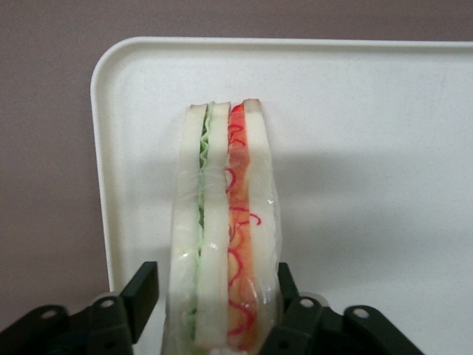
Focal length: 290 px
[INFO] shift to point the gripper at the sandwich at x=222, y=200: 0.2 in right, 1.8 in up
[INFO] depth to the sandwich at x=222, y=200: 5.6 in
